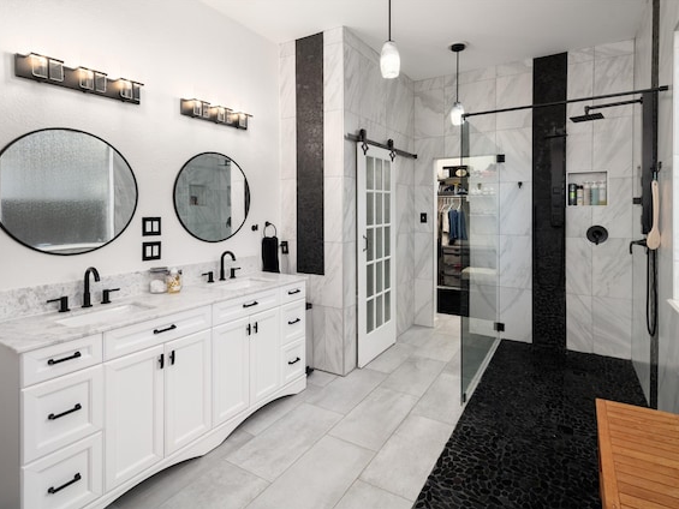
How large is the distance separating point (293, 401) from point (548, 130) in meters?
3.69

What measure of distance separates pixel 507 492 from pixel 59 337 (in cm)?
230

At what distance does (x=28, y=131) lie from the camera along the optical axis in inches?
84.4

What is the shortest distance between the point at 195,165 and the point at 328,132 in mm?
1175

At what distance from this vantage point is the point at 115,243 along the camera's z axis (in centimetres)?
254

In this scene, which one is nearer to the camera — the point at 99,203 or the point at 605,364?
the point at 99,203

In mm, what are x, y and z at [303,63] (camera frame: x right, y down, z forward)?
(-325, -1748, 3633)

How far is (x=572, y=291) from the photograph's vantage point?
4.09 metres

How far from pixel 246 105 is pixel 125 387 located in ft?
8.02

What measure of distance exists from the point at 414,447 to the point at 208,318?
1508 millimetres

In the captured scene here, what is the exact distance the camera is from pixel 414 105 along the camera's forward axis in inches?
196

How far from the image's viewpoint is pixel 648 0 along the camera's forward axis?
299cm

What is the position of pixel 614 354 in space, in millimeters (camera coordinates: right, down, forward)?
(2766, 1008, 3901)

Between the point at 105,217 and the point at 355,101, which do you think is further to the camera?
the point at 355,101

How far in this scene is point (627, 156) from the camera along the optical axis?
376 centimetres

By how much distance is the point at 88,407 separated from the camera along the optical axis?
6.11 feet

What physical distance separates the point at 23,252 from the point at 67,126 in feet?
2.43

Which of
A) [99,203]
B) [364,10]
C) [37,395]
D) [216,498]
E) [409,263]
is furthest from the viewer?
[409,263]

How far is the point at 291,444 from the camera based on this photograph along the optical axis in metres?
2.53

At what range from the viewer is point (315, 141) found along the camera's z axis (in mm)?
3593

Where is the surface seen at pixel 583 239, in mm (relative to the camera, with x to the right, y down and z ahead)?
(2510, -154, 4002)

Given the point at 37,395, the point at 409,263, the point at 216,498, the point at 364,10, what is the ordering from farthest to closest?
the point at 409,263 → the point at 364,10 → the point at 216,498 → the point at 37,395

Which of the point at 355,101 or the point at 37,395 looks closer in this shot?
the point at 37,395
